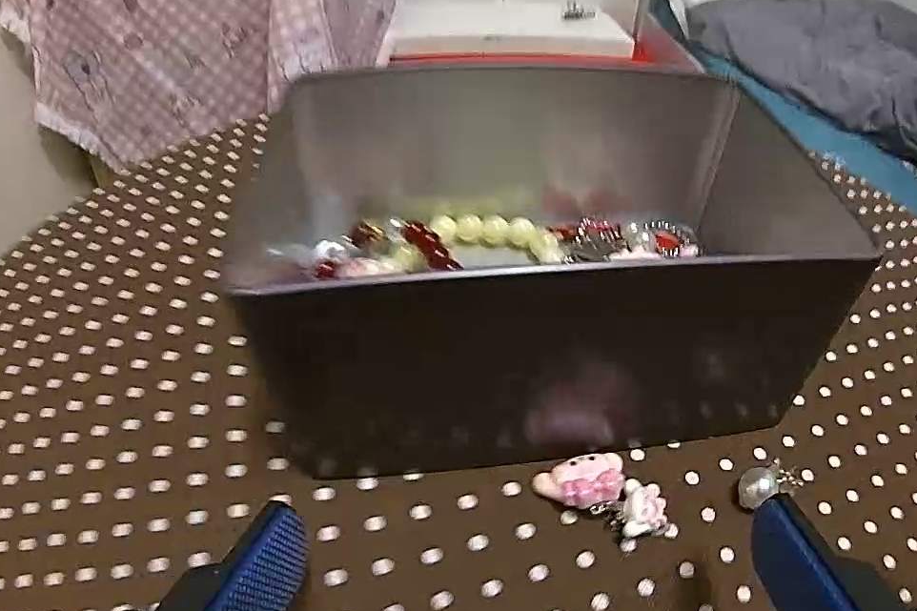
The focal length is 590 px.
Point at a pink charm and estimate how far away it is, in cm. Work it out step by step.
Location: (585, 482)
Endpoints: (540, 495), (622, 471)
Apparent size = √((622 - 540)² + (495 - 471)²) = 85 px
Physical size ≈ 2.1 cm
Depth = focal length × physical size / apparent size = 590 × 2.1 / 85 = 14.6 cm
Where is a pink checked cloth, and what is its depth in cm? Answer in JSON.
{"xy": [168, 9], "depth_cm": 62.9}
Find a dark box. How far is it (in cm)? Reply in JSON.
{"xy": [522, 361], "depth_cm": 12.0}
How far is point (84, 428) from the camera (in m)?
0.142
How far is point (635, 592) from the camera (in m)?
0.131
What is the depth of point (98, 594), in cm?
11.2
